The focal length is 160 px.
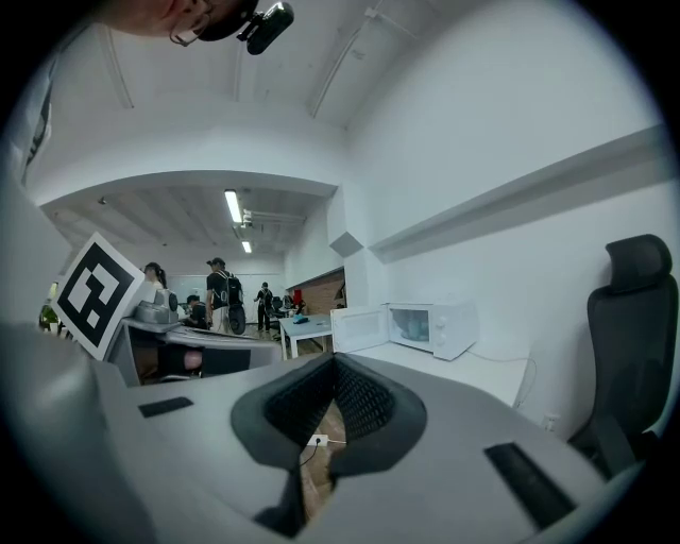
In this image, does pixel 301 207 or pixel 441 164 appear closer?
pixel 441 164

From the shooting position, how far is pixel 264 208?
3269 mm

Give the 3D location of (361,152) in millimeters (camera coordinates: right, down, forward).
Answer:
(210, -1169, 1359)

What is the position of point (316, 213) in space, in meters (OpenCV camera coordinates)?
(-0.429, -1.036, 2.730)

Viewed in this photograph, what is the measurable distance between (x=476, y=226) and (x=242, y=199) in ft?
11.89

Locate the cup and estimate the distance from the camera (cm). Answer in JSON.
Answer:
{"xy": [417, 330], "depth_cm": 81.2}

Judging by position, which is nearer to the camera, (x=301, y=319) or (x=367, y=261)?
(x=367, y=261)

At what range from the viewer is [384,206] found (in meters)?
1.15

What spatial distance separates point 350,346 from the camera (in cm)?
84.6

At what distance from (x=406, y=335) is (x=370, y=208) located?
1.02 metres

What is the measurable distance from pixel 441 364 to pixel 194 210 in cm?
481.4

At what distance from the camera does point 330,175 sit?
1440mm

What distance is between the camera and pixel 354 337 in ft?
2.84

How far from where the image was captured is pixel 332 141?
1.51 meters

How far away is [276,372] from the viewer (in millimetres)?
75

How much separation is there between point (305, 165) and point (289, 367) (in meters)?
1.67

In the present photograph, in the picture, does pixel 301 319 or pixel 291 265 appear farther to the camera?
pixel 291 265

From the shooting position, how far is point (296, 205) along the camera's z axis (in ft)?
10.74
